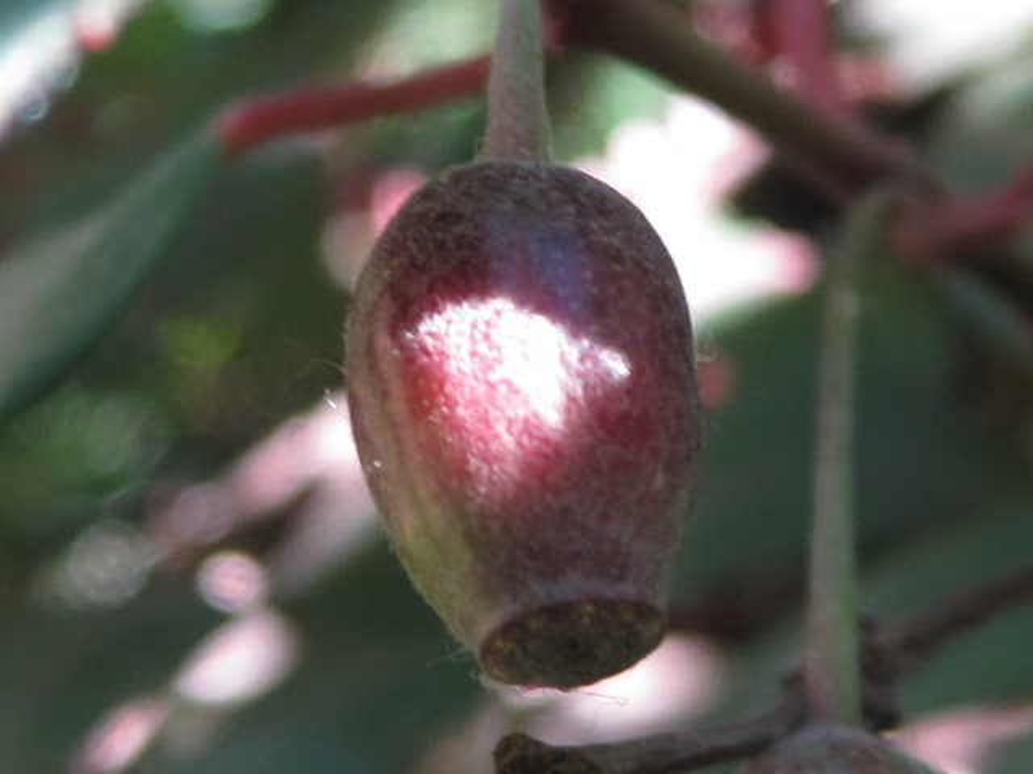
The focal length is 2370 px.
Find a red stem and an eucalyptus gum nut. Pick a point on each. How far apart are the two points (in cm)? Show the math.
Red stem: pixel (344, 105), depth ≈ 8.5 cm
Eucalyptus gum nut: pixel (530, 413), depth ≈ 5.8 cm
Offset in the image plane ≈ 1.3 cm
Depth offset = 8.5 - 5.8 = 2.7 cm
Distance = sqrt(offset in the image plane^2 + depth offset^2) = sqrt(1.3^2 + 2.7^2) = 3.0 cm
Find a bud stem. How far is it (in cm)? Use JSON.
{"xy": [838, 482], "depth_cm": 7.2}
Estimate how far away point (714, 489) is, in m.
0.114
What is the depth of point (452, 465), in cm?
5.9
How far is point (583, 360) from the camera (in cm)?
5.9
